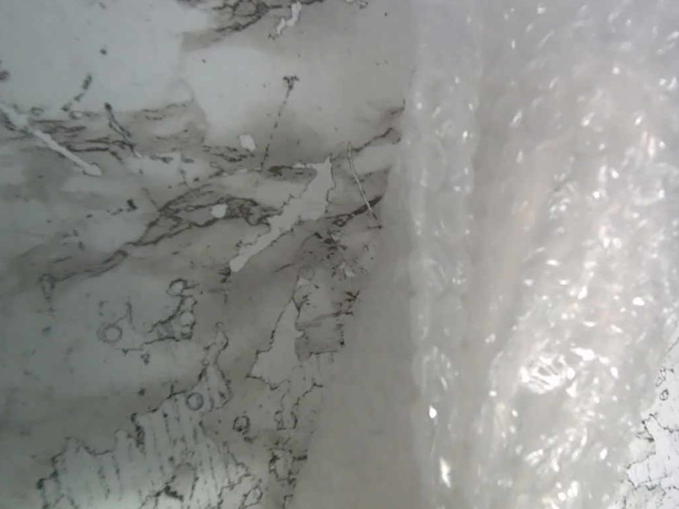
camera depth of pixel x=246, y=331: 15.4 cm
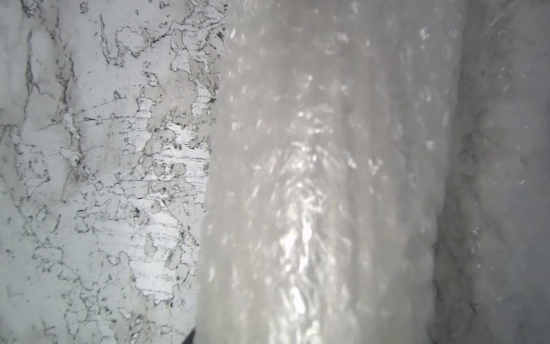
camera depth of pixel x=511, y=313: 12.9 cm
